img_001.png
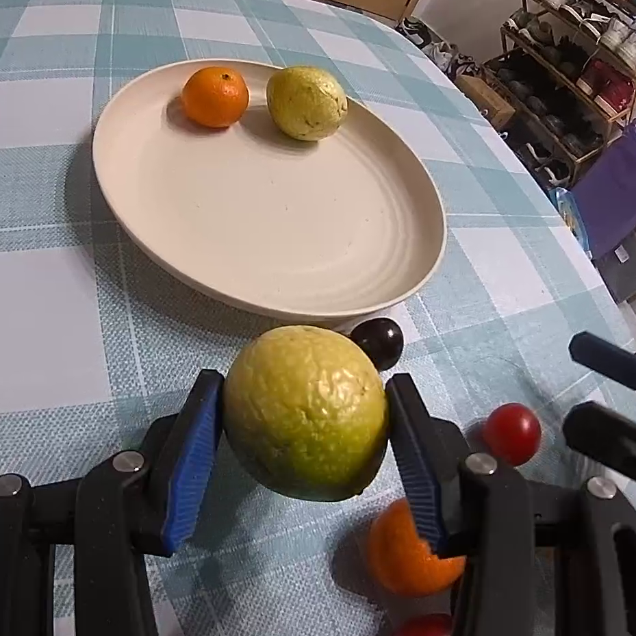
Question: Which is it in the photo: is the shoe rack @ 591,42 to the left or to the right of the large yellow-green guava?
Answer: right

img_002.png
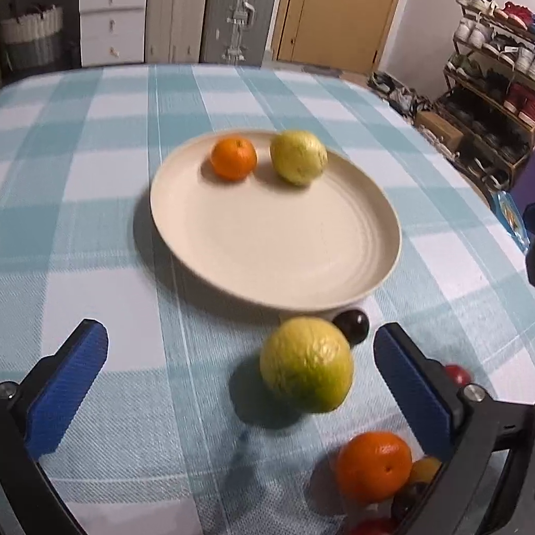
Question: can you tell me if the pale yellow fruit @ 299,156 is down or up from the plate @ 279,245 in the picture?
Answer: up

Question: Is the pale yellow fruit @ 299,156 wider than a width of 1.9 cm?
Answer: yes

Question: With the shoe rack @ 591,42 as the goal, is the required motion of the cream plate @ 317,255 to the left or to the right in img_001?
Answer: right

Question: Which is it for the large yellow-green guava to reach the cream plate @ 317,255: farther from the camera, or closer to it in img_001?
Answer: farther

